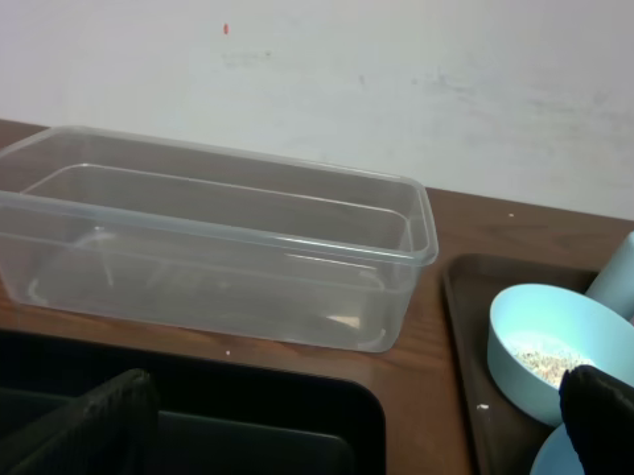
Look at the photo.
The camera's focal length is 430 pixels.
* **depth reading for pixel (305, 376):** 247 millimetres
* **which nearer pixel (169, 421) or pixel (202, 131):** pixel (169, 421)
* **pixel (581, 54) camera distance:** 491 millimetres
* **pixel (61, 70) to pixel (95, 443) depth separation:** 508 millimetres
* **pixel (528, 202) depth from viewpoint:** 597 millimetres
